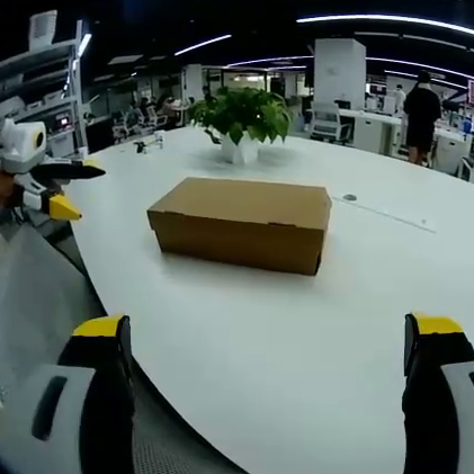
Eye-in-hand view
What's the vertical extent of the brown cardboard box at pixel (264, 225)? about 3.6 inches
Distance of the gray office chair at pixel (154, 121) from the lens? about 206.8 inches
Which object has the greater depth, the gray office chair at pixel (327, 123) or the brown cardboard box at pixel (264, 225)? the gray office chair
